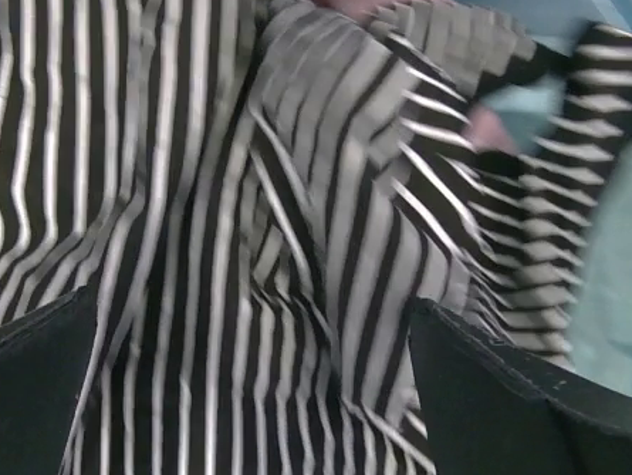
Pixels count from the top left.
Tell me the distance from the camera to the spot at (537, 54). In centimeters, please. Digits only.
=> 22.5
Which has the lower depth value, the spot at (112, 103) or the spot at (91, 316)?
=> spot at (91, 316)
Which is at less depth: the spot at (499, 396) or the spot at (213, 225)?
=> spot at (499, 396)
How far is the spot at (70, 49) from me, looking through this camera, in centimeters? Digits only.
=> 17.8
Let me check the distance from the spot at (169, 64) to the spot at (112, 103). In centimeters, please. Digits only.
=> 2.3
